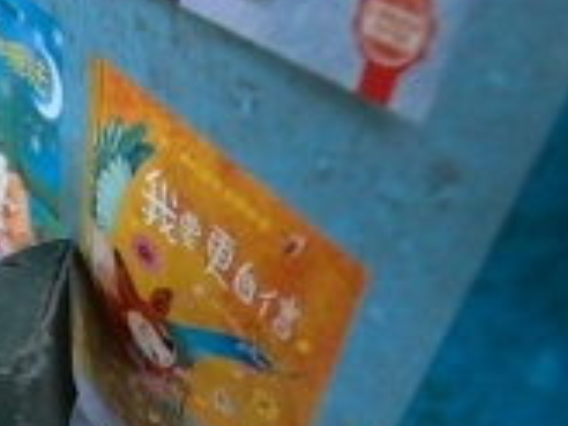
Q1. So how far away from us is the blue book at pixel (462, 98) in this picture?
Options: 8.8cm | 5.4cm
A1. 5.4cm

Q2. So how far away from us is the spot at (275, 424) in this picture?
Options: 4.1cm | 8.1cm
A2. 8.1cm

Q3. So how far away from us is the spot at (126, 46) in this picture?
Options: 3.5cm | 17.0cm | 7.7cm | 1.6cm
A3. 7.7cm

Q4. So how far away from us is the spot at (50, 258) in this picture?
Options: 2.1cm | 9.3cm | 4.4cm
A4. 9.3cm

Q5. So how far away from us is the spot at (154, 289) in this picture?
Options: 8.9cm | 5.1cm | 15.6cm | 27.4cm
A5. 8.9cm

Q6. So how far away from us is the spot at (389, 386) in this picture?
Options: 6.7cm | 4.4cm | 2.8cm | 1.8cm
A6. 6.7cm

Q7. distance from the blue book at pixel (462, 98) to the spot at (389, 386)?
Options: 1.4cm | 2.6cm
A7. 2.6cm

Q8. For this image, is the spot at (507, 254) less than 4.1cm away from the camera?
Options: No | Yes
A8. No

